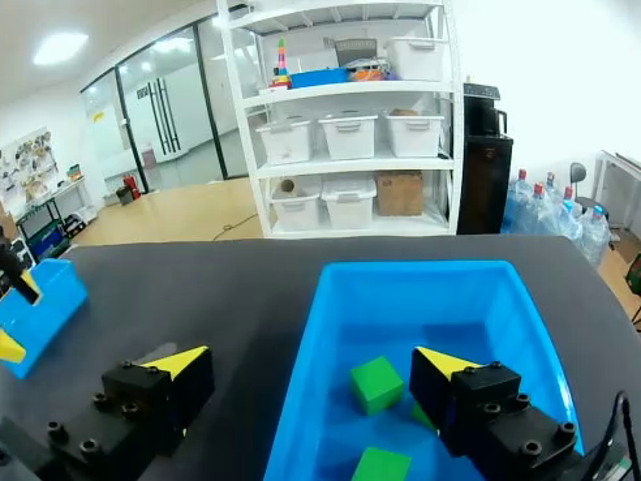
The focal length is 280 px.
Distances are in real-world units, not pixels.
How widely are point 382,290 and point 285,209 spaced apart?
135.8 cm

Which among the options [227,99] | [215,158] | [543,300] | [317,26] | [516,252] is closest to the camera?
[543,300]

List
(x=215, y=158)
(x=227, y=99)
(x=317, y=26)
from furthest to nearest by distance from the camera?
(x=215, y=158) → (x=227, y=99) → (x=317, y=26)

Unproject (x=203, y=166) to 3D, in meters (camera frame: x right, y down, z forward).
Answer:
(-1.511, -0.982, 3.278)

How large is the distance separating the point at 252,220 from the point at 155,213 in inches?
57.27

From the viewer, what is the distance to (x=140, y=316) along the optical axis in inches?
12.14

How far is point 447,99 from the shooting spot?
139.0 cm

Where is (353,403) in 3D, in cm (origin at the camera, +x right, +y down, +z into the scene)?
(2.6, 12.6, 18.6)

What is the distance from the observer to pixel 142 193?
11.542 feet

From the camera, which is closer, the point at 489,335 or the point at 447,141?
the point at 489,335

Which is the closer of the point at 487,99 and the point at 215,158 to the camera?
the point at 487,99

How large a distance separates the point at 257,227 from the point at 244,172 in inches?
58.05

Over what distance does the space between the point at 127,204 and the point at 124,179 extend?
37.9 cm

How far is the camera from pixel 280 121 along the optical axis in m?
1.65

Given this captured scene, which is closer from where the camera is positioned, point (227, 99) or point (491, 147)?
point (491, 147)

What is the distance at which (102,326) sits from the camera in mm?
291

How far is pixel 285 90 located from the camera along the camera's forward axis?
1249mm

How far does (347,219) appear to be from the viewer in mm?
1520

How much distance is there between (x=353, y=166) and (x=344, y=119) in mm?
242

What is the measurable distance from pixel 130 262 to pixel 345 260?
15.85 inches

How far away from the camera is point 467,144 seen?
4.056ft

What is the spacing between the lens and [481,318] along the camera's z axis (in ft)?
0.74

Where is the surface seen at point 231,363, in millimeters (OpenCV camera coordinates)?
(-87, 118, 238)
